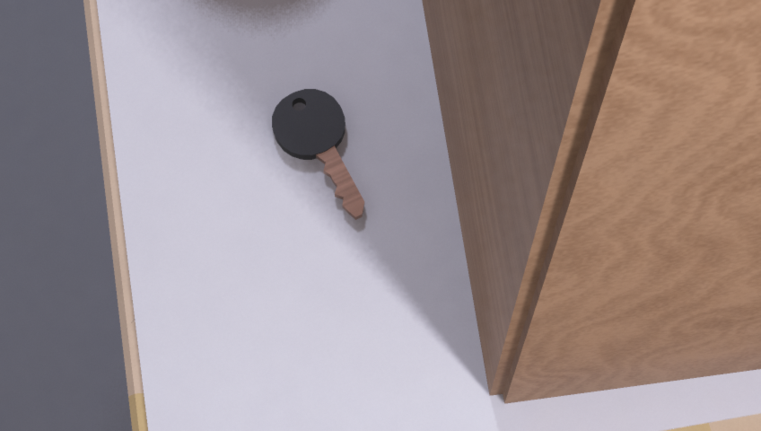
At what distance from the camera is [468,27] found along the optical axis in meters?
0.328

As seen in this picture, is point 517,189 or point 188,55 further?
point 188,55

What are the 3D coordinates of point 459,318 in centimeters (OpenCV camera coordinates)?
(2.1, 2.7, 38.9)

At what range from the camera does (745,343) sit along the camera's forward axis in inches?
14.05

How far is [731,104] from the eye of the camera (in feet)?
0.731

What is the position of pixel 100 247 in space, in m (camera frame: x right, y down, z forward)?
(-0.224, 0.025, 1.164)

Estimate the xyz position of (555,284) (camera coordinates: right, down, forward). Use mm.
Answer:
(35, 14, 293)

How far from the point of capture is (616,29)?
200 mm

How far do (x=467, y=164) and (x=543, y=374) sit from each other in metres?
0.056

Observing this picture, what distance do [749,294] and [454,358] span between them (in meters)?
0.093

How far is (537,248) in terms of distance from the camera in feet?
0.916

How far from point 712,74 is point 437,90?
20.5cm

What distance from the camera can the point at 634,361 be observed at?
1.175 ft

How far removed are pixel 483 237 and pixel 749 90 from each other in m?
0.138

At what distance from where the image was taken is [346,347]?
0.386 meters

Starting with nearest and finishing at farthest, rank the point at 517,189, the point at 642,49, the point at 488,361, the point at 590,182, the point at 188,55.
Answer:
the point at 642,49, the point at 590,182, the point at 517,189, the point at 488,361, the point at 188,55

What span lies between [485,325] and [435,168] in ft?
0.183

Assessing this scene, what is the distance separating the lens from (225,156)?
0.406m

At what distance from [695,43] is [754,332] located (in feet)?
0.533

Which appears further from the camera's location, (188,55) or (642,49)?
(188,55)

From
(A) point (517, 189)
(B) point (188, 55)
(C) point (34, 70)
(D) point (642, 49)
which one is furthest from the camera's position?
(C) point (34, 70)

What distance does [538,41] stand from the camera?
242mm

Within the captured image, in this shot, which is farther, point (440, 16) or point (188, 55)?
point (188, 55)
